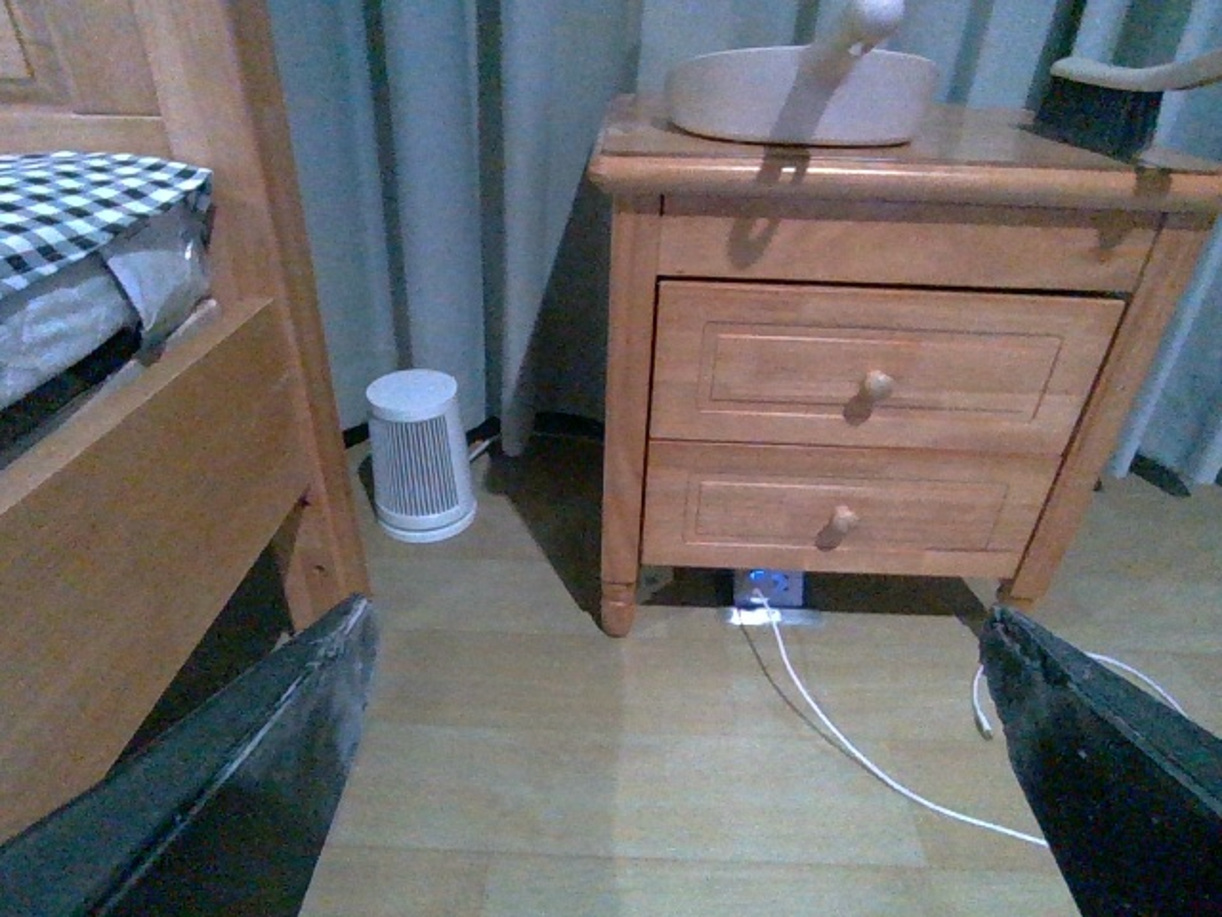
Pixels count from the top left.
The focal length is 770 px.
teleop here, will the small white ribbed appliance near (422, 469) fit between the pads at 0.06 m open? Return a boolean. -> False
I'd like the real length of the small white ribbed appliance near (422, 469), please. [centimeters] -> ~21.2 cm.
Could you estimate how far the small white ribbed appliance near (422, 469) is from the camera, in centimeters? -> ~89.6 cm.
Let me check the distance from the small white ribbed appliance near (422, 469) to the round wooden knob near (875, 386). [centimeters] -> ~51.4 cm.
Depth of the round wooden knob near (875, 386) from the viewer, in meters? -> ~0.656 m.
